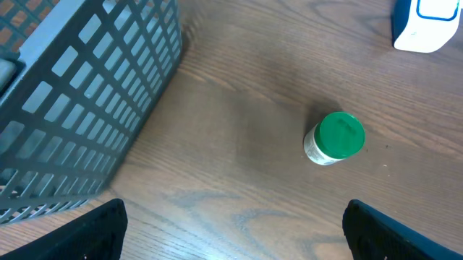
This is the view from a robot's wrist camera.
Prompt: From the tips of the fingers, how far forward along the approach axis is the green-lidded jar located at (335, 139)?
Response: It's 22.1 centimeters.

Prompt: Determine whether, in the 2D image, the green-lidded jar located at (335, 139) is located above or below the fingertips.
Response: In the 2D image, the green-lidded jar located at (335, 139) is above the fingertips.

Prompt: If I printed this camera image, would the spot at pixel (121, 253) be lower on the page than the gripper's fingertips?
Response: Yes.

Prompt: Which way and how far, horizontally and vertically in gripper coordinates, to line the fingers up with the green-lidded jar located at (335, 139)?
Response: Move the gripper 14.4 centimeters to the right and 8.5 centimeters down.

